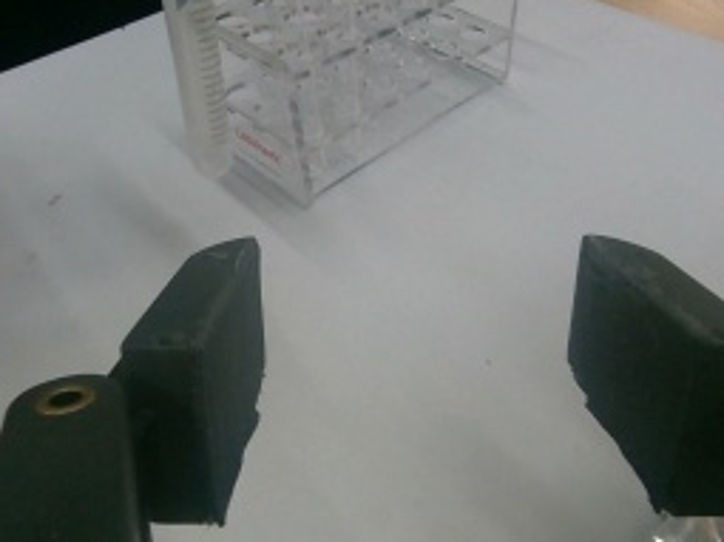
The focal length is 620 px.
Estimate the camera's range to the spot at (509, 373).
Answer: The camera is 0.232m from the spot at (509, 373).
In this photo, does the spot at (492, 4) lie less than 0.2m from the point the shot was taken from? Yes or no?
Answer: No
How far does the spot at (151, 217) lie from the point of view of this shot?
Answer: Estimated at 0.306m.
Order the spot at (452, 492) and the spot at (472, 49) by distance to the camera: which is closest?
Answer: The spot at (452, 492) is nearer.
